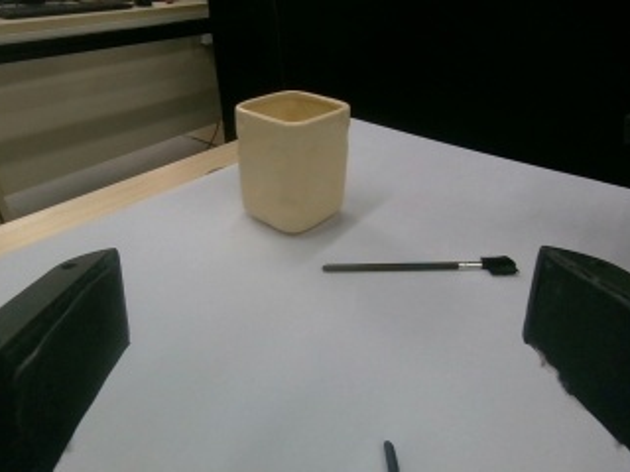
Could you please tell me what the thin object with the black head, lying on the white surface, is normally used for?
It looks like a small brush, which is normally used for applying or brushing something on, such as paint or makeup.
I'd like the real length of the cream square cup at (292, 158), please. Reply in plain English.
At its longest, the cream square cup at (292, 158) measures roughly 14 cm.
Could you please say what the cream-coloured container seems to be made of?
Glazed ceramic, it seems
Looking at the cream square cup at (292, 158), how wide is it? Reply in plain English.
Edge to edge, the cream square cup at (292, 158) spans 10 cm.
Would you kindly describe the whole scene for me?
A cream, square-sided cup stands on a white tabletop, with a thin dark brush lying in front of it. The tip of another dark, slender object shows at the bottom edge, and two dark gripper fingers reach in from the left and right. Behind the table there is a dark area and part of another desk.
